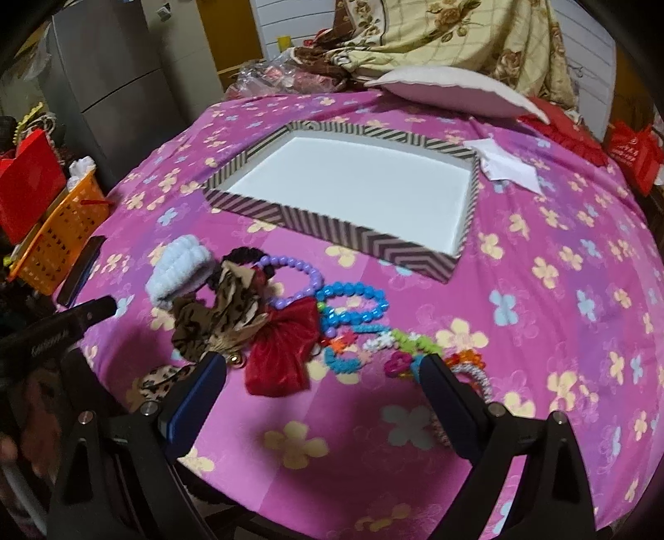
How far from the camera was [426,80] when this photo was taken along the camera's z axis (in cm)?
36.9

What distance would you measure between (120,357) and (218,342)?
0.511 ft

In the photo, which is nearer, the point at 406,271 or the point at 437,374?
the point at 437,374

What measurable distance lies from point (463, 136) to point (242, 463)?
591 mm

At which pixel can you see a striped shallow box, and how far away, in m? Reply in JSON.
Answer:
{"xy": [327, 226], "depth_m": 0.238}

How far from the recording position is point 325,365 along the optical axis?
18.8 centimetres

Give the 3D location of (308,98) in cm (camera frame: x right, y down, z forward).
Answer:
(-3.7, -56.5, 62.3)

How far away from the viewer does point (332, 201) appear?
0.969 feet

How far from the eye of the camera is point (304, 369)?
0.620 ft

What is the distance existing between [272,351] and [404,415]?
107mm

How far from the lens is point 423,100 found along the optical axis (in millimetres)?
443

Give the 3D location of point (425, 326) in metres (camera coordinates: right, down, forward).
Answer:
(0.087, 0.035, 0.194)

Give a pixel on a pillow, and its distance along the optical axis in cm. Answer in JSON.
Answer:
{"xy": [452, 89], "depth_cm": 36.1}

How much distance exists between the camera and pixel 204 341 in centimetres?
18.8

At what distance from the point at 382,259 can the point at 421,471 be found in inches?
7.38

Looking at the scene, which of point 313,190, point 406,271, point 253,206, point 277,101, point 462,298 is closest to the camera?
point 462,298

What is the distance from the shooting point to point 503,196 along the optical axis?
0.270 meters

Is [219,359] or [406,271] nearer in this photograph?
[219,359]

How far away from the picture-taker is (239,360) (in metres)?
0.192
